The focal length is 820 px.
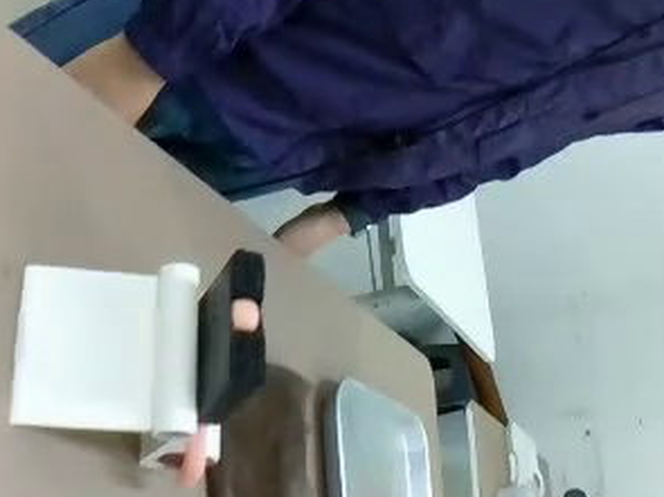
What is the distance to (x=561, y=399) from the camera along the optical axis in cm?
378.5

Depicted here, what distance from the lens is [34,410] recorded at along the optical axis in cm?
45.2

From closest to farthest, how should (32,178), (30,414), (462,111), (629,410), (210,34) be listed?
(30,414) → (32,178) → (210,34) → (462,111) → (629,410)

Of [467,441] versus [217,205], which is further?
[467,441]

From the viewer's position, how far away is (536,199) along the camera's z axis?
3250mm

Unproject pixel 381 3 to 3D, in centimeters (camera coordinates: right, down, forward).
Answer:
(4.6, -22.4, 72.3)

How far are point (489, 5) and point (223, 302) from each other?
0.41 m

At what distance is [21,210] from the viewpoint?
501 millimetres

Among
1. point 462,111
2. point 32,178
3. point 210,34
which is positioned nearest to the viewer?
point 32,178

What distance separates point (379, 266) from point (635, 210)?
6.608 ft

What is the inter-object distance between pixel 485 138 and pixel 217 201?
289 millimetres

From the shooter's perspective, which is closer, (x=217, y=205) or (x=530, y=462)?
(x=217, y=205)

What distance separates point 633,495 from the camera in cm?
346.3

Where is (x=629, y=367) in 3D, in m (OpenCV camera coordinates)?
(1.414, 0.546, 3.685)

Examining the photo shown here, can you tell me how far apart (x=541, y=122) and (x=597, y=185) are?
241.4cm

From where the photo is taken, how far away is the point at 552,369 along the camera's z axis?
3.86m

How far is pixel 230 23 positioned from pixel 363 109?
15.6cm

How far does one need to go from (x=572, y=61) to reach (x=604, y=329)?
3.28 metres

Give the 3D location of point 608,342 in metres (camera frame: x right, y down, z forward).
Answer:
(1.335, 0.438, 3.772)

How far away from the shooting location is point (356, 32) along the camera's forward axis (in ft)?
2.42

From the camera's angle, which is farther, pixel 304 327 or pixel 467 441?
pixel 467 441

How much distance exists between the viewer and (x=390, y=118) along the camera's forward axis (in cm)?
79.2

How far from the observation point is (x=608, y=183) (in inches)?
121.81
